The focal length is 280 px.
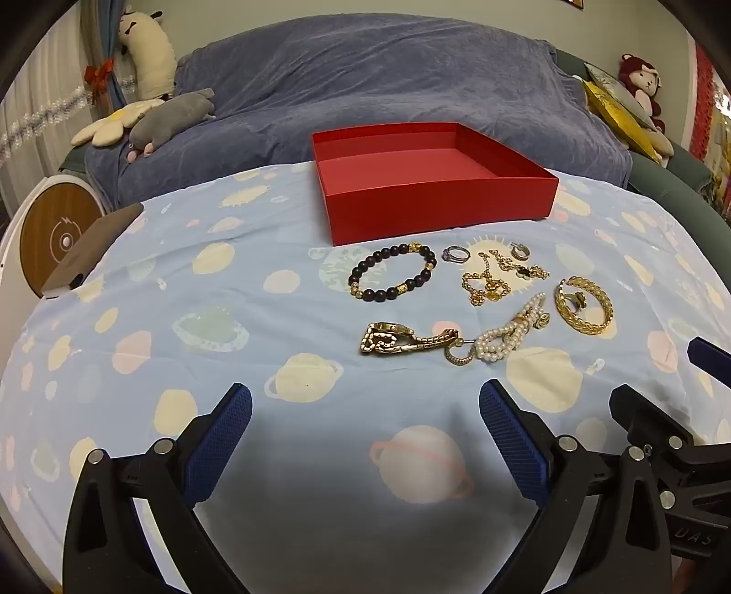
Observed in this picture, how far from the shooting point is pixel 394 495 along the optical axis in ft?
0.363

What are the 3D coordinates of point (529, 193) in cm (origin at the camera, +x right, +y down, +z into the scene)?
(16.1, -11.3, 23.2)

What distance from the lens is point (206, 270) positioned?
22.7 cm

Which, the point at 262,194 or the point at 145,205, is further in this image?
the point at 145,205

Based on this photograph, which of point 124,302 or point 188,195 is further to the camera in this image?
point 188,195

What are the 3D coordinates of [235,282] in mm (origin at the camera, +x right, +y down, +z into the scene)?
(-107, -21, 214)

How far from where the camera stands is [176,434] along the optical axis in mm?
128

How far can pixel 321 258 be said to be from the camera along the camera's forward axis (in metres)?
0.228

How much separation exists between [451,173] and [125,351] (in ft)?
1.354

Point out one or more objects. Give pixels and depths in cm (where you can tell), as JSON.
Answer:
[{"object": "blue-grey throw", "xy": [366, 82], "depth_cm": 86.9}, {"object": "red-haired doll", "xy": [642, 80]}, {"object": "pearl strand", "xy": [507, 336]}, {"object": "tangled gold chain", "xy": [491, 279]}, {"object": "silver ring", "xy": [456, 254]}, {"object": "dark beaded bracelet", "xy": [392, 273]}]

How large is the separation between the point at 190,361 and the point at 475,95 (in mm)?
1247

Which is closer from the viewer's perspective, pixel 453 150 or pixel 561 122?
pixel 453 150

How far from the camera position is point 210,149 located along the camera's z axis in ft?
2.305

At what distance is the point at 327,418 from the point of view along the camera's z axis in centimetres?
13.9

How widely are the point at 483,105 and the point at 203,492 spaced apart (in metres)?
1.171

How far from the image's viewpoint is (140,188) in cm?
72.2

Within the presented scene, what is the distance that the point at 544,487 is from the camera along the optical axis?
5.4 cm

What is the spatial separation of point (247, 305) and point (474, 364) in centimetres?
16.0
